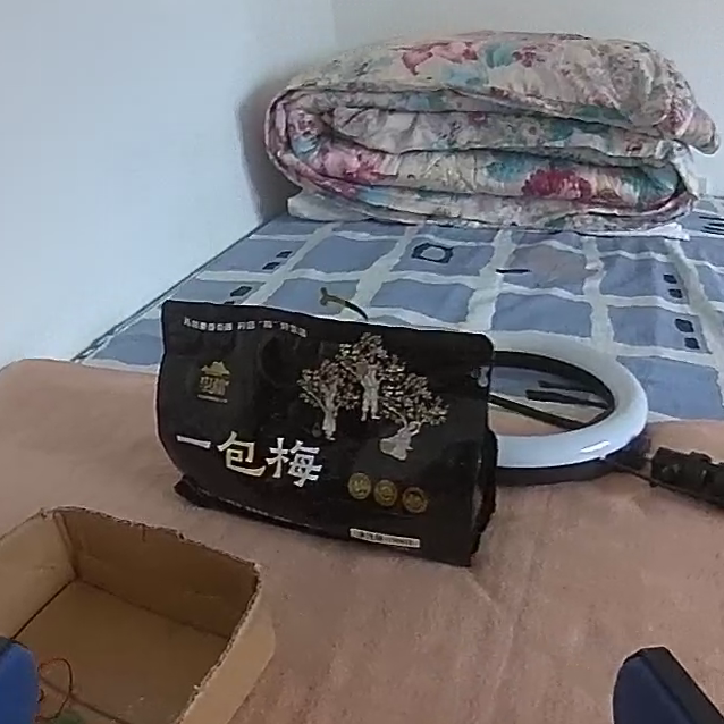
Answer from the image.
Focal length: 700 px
Tell me how wide the black snack bag @ (354,431) is.
[A] 24.4cm
[B] 14.3cm
B
